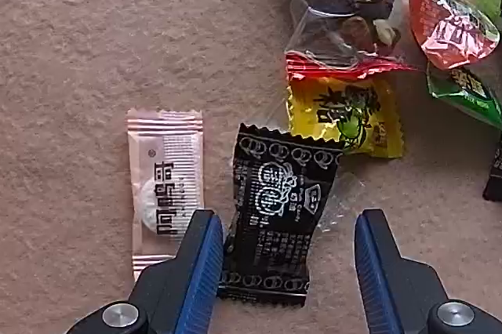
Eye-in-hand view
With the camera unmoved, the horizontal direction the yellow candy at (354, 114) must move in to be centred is left.
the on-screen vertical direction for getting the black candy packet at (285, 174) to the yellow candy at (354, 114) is up
